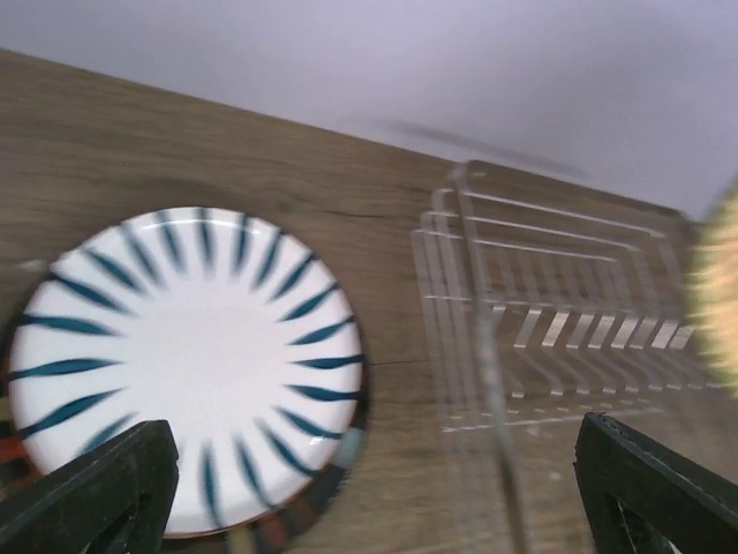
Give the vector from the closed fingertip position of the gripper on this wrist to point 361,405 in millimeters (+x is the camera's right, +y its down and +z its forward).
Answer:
(-9, 53, 223)

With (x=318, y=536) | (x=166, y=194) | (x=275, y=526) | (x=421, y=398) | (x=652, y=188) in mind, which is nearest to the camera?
(x=275, y=526)

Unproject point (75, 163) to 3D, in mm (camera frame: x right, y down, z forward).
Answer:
(-210, -83, 315)

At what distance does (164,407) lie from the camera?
0.882ft

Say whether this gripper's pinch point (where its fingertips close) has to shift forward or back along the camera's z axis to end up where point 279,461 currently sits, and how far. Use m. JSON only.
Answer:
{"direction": "forward", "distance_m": 0.192}

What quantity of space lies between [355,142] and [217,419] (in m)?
0.29

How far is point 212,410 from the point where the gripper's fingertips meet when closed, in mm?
216

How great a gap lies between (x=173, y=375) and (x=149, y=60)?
24.1 centimetres

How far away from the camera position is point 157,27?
0.32 meters

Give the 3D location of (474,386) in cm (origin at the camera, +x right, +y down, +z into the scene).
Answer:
(9.0, 9.4, 40.4)

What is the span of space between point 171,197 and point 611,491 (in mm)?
338

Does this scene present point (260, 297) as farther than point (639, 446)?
Yes

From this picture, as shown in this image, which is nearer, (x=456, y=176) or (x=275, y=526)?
(x=275, y=526)

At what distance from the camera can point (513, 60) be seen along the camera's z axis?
375 mm

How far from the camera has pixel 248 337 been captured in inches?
12.01

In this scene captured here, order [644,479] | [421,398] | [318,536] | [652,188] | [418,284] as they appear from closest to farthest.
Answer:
[644,479], [318,536], [421,398], [418,284], [652,188]

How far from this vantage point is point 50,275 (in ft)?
0.83

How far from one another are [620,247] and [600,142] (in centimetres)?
16.2

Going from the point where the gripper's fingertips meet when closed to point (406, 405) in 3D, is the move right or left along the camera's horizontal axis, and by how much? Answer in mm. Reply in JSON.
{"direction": "right", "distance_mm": 26}

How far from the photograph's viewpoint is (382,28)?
0.34 meters

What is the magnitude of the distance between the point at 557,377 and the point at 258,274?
315 mm

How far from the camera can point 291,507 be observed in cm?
27.6

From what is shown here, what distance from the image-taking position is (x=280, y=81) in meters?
0.37

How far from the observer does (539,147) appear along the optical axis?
0.49 meters

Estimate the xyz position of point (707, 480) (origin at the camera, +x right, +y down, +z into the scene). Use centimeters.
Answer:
(4.8, 2.9, 6.4)

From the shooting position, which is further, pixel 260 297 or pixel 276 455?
pixel 260 297

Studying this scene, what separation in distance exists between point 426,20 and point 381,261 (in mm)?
193
